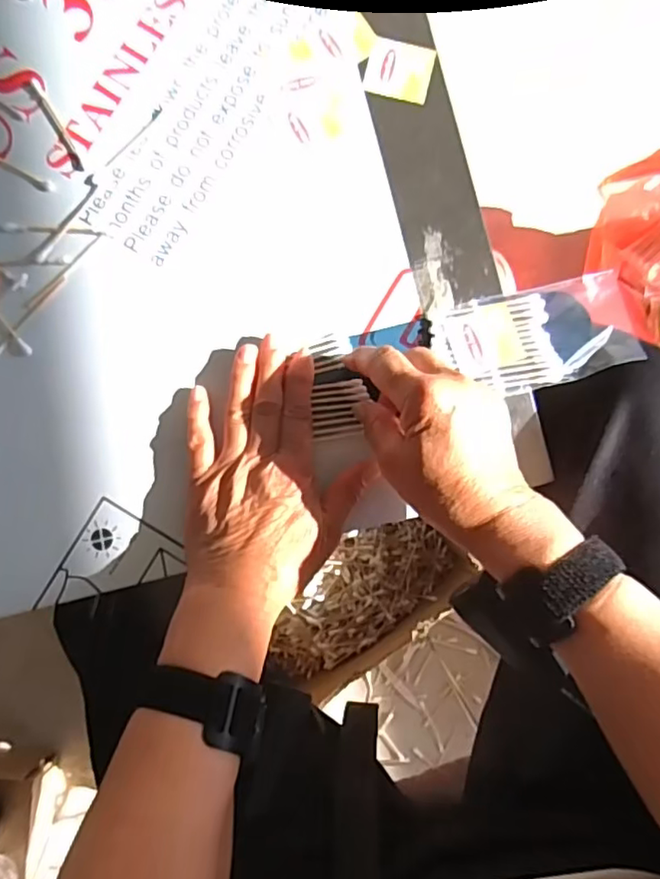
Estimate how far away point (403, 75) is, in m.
0.411
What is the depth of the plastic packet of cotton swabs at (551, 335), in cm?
39.4
